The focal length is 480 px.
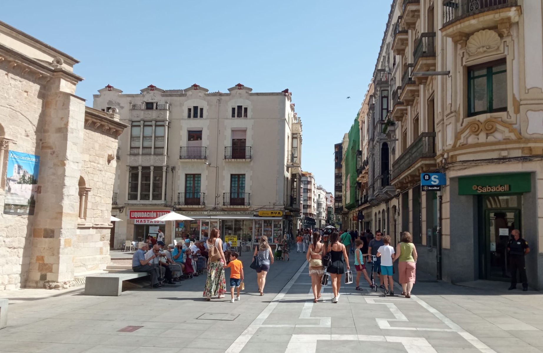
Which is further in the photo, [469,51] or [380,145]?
[380,145]

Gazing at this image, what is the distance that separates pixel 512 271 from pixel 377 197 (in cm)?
1889

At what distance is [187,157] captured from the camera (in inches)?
1523

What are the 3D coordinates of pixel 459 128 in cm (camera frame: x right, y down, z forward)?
(591, -152, 1507)

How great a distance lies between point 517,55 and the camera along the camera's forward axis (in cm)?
1390

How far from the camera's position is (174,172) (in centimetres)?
3888

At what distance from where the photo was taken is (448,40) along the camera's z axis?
1628 cm

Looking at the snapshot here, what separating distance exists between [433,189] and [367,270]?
5904mm

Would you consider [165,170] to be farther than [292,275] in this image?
Yes

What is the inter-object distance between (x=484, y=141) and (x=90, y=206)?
43.5ft

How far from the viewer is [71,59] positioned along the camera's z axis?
15.2m

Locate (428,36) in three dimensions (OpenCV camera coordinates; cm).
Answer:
(586, -520, 1780)

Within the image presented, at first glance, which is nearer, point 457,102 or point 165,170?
point 457,102

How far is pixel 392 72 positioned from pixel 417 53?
1248cm

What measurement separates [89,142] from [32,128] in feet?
12.7

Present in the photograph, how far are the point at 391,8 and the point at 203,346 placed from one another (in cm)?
3026

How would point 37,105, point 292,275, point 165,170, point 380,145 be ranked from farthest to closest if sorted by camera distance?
1. point 165,170
2. point 380,145
3. point 292,275
4. point 37,105

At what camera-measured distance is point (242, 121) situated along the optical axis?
128ft

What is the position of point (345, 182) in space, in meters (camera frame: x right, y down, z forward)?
(10.81, 0.82, 70.00)

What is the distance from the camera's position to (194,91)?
130ft

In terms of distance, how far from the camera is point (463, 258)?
1483 cm

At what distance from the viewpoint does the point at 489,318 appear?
29.5 ft

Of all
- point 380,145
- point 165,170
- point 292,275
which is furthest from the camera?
point 165,170
